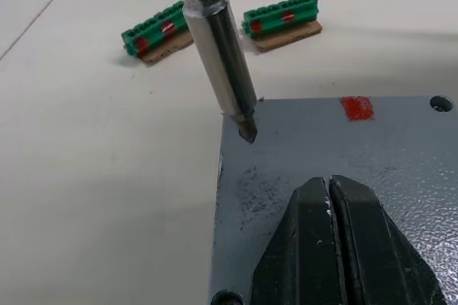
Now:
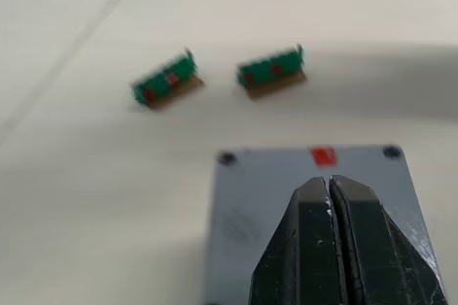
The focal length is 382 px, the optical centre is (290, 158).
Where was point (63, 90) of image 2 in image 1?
[42, 41]
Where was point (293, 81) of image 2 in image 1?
[306, 30]
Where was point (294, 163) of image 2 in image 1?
[323, 112]
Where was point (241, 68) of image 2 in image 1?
[249, 17]
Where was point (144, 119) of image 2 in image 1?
[136, 74]
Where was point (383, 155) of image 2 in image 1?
[431, 108]
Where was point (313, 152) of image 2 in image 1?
[344, 103]
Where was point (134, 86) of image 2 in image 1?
[125, 37]
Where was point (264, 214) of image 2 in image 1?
[290, 173]
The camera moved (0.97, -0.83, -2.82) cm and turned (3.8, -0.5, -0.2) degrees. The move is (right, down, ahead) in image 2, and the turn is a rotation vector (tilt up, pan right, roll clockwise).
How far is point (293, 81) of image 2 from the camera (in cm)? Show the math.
Match in image 1: (306, 30)
Lens distortion: small
Without the rotation = (306, 30) rotated by (-3.8, 0.5, 0.2) degrees = (309, 58)
Disparity in y = 58 - 81 = -23 px
Pixels from centre = 58 - 158 = -100 px
Depth = (focal length * move down - pixels from centre * move ahead) / disparity = (382 * (-0.83) - (-100) * (-2.82)) / (-23) = (-317.06 - 282) / (-23) = -599.06 / (-23) = 26.0 cm
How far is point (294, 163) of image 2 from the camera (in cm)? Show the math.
Match in image 1: (323, 112)
Lens distortion: small
Without the rotation = (323, 112) rotated by (-3.8, 0.5, 0.2) degrees = (326, 138)
Disparity in x = 326 - 294 = 32 px
Pixels from centre = 326 - 290 = 36 px
Depth = (focal length * move right - pixels from centre * move ahead) / disparity = (382 * 0.97 - 36 * (-2.82)) / 32 = (370.54 - (-101.52)) / 32 = 472.06 / 32 = 14.8 cm
